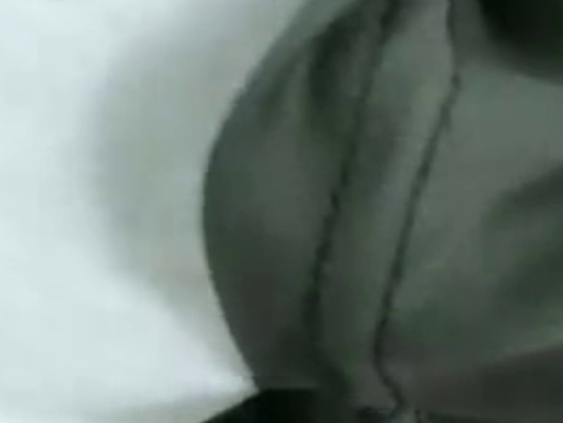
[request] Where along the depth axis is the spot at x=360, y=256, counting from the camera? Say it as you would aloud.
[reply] Eleven centimetres.
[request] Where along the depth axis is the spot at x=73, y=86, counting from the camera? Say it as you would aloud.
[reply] Ten centimetres.
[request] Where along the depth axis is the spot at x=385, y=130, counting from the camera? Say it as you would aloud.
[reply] Ten centimetres.
